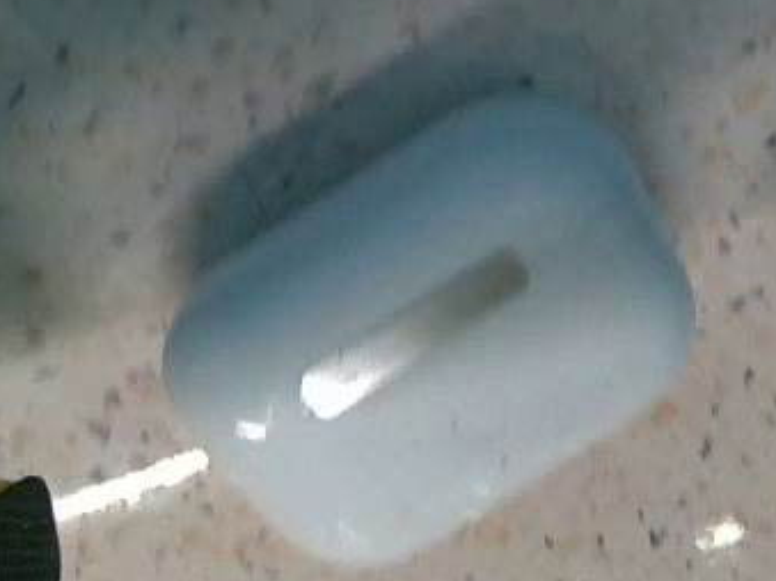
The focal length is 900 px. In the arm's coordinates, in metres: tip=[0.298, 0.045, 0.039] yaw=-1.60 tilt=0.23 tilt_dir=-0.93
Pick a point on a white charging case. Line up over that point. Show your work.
White charging case: pixel (431, 355)
Spot straight below the gripper: (427, 459)
Offset right in the image ≈ 0.001 m
Offset up in the image ≈ 0.013 m
Image right, in the arm's axes = (cos(yaw), sin(yaw)) = (cos(-1.60), sin(-1.60)) = (-0.029, -1.000)
Image up, in the arm's axes = (-sin(yaw), cos(yaw)) = (1.000, -0.029)
Move = offset right × image right + offset up × image up = 0.001 × (-0.029, -1.000) + 0.013 × (1.000, -0.029) = (0.013, -0.001) m
New position = tip + move = (0.298, 0.045) + (0.013, -0.001) = (0.311, 0.044) m
Length of the move = √(0.013² + (-0.001)²) = 0.013 m
Lined up before moving (within 0.02 m)? 0.013 < 0.02, so yes
